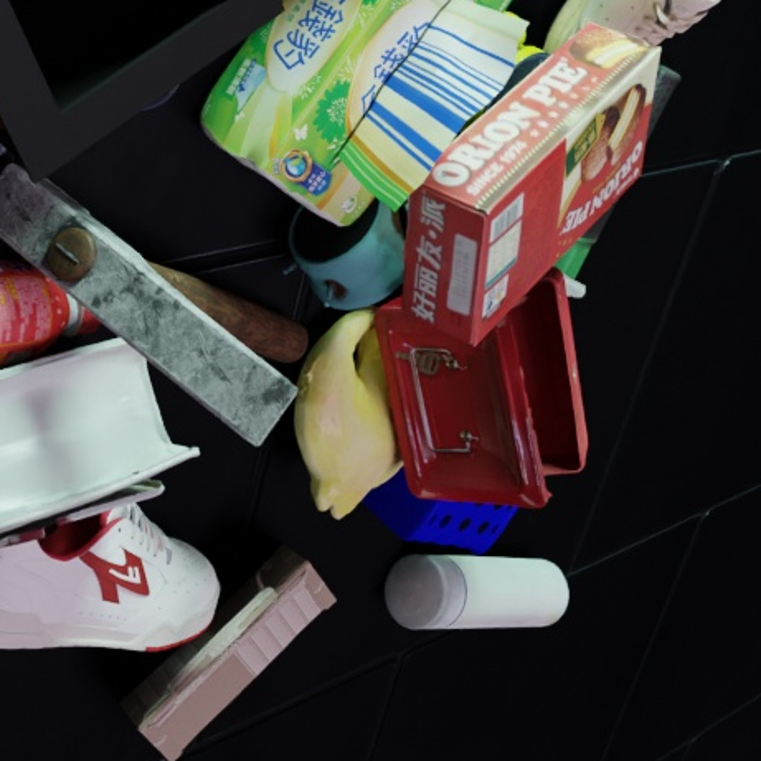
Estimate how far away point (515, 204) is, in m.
0.986
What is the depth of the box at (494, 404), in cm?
113.0
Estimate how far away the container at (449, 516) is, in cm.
125.6
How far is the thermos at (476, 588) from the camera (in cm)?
142.1
